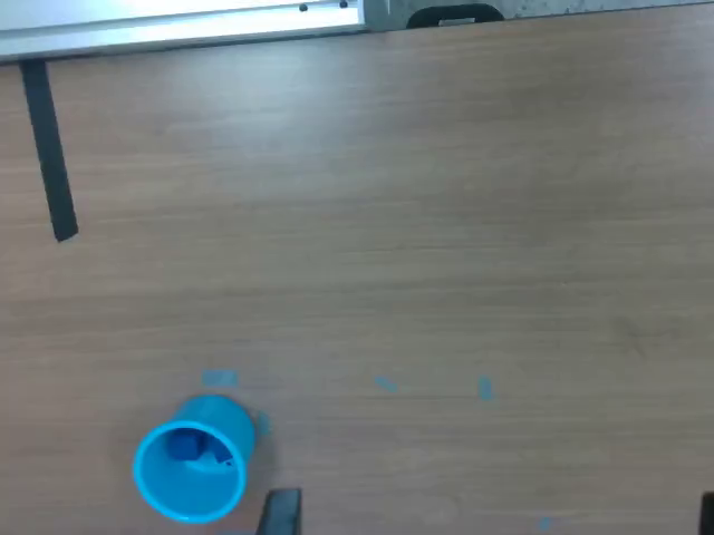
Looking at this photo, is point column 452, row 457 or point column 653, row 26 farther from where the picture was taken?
Point column 452, row 457
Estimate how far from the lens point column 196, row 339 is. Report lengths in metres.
0.646 metres
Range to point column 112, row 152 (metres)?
0.605 metres
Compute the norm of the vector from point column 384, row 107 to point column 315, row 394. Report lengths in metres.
0.274 metres
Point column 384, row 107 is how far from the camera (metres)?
0.576 metres
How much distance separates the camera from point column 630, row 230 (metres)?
0.585 metres
